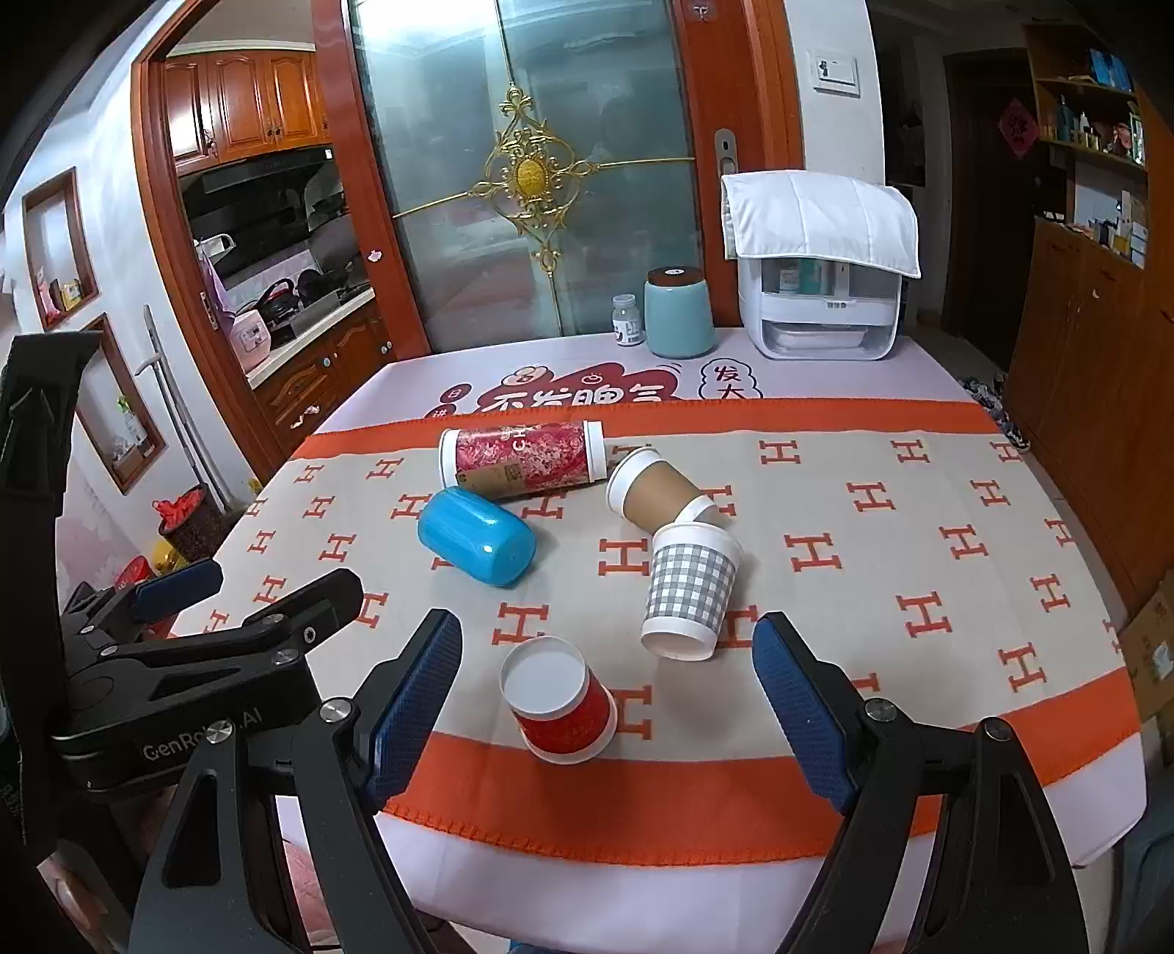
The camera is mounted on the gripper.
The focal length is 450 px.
Input: If I tell someone to run a cable straight from the camera to one object, which needs more cable, the red paper cup near [561, 697] or the brown sleeved cup near [660, 492]?
Output: the brown sleeved cup
Input: Is the sign of range_to(the red paper cup near [561, 697]) minus range_to(the tall red patterned cup near [522, 460]) positive or negative?
Output: negative
Input: If the blue plastic cup near [476, 527] and the brown sleeved cup near [660, 492] were swept leftward together in the camera's view, which of the blue plastic cup near [476, 527] or the brown sleeved cup near [660, 492] would be at the back, liable to be bumped from behind?
Output: the brown sleeved cup
Input: Would the tall red patterned cup near [522, 460] need a longer hook than the grey checked cup near [689, 591] to pull it in to the camera?
Output: yes
Input: If you listed the objects in the order a Hebrew reader scans a line, which comes last, the brown sleeved cup near [660, 492] or the blue plastic cup near [476, 527]?
Output: the blue plastic cup
